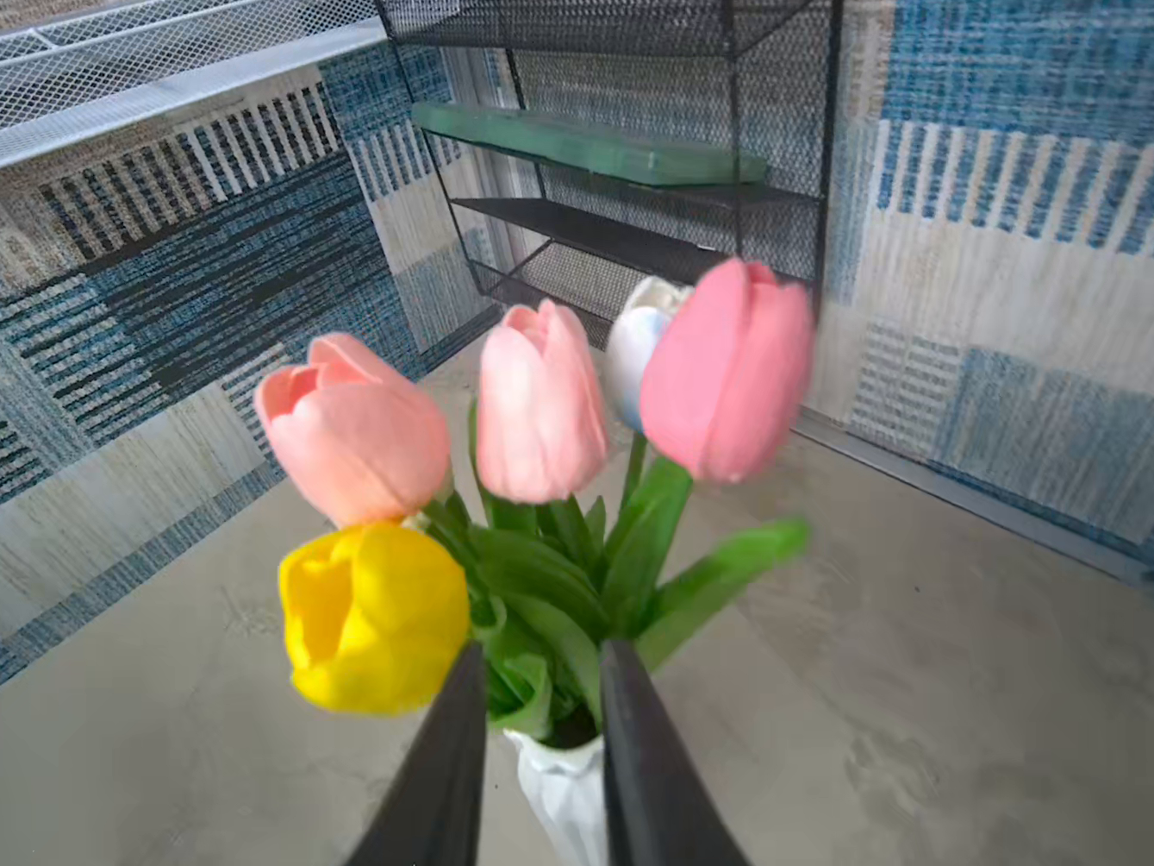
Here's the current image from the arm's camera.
- How wide does the yellow tulip measure, in centimetres? No need to be exact. Leave out the unit.
= 4
- what's the real distance the yellow tulip near (371, 616) to the white vase near (565, 788)
Measure in centimetres. No need to be exact. Leave out the unit.
= 17
- From this vantage point, how far off is the white vase, in centimetres? No need to be exact. Leave out the unit.
= 22
